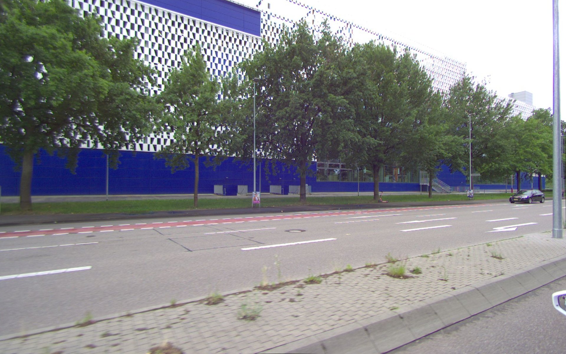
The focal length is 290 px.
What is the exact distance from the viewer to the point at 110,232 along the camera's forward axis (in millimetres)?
9829

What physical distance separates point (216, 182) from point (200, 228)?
25.6 meters

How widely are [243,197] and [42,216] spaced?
1628cm

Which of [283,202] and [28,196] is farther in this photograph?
[283,202]

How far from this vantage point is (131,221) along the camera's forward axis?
1355 cm

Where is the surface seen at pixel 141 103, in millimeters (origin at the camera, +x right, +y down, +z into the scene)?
(-8740, -4424, 17673)

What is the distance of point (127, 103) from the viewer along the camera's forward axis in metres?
17.2

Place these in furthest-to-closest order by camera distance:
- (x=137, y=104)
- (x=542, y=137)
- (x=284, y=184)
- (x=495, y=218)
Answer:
(x=542, y=137) → (x=284, y=184) → (x=137, y=104) → (x=495, y=218)

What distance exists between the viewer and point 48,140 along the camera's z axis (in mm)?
17354

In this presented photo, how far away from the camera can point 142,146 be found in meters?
32.9

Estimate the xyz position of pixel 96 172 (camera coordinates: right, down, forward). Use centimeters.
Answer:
(-1998, -66, 3069)

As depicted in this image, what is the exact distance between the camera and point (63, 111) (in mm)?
17567

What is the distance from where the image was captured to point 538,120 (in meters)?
49.0

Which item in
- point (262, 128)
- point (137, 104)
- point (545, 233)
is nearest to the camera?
point (545, 233)

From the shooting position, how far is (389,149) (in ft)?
98.6

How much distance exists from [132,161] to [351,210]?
25497mm

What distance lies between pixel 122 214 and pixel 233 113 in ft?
31.6

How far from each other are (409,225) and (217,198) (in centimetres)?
1948

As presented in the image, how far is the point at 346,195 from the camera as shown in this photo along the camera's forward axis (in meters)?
35.7

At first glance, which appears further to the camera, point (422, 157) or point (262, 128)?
point (422, 157)

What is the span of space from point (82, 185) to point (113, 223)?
72.7ft

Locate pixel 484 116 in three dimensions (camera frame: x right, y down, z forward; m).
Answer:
(27.11, -8.22, 39.52)

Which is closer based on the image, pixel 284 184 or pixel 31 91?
pixel 31 91
